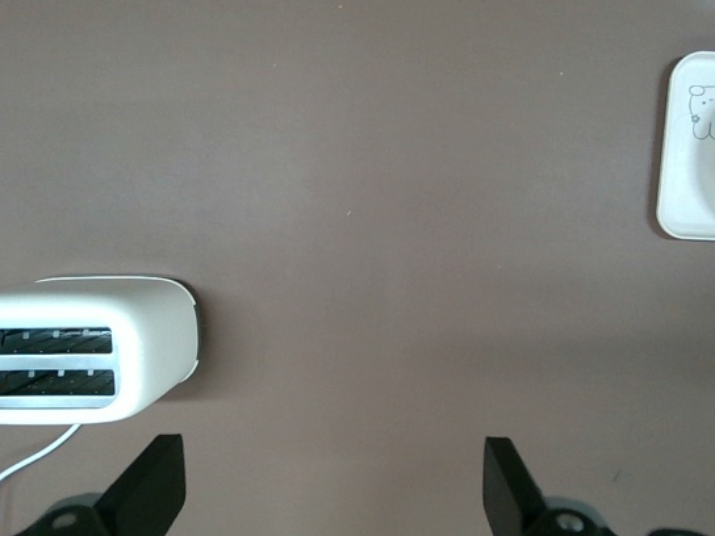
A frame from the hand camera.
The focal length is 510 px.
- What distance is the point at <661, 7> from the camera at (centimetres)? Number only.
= 60.3
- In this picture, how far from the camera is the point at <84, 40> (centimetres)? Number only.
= 62.2
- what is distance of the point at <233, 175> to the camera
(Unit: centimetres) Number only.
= 62.9
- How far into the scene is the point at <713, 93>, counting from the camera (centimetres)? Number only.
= 60.5
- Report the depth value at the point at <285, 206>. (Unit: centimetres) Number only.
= 63.0
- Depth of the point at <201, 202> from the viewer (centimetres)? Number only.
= 63.2
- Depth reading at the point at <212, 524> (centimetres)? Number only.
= 65.9
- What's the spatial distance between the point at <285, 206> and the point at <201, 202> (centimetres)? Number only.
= 10.4
